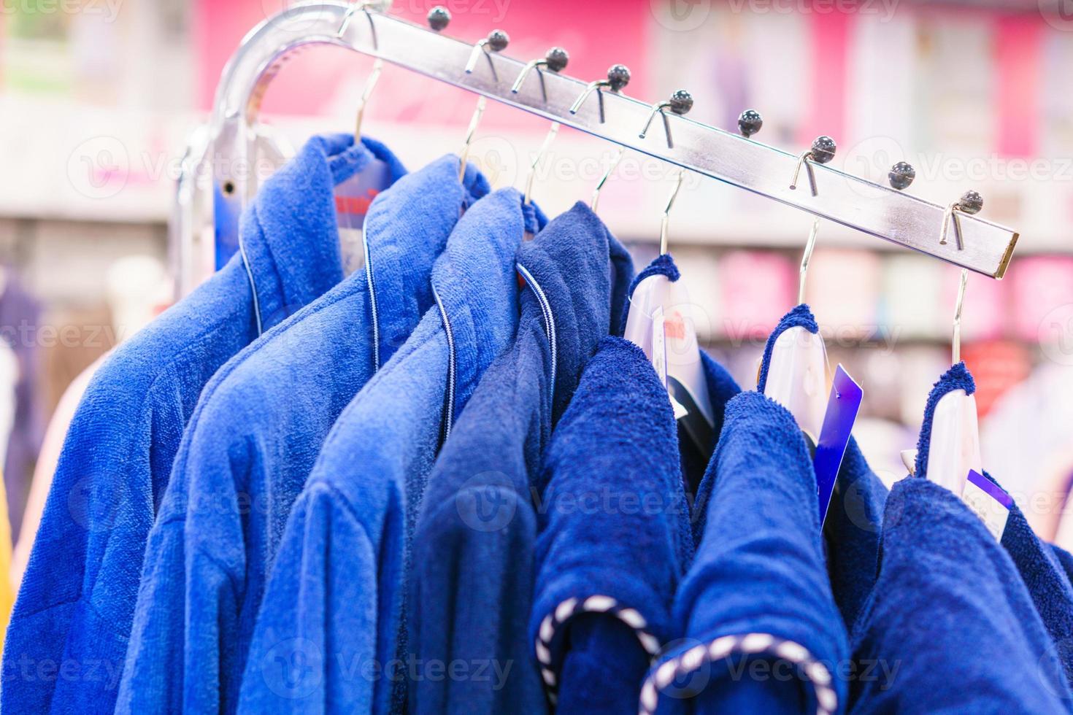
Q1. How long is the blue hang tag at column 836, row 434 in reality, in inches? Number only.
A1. 4.1

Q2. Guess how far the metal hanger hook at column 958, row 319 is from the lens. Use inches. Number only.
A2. 32.5

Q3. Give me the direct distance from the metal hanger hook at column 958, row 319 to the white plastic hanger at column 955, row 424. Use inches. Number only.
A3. 3.0

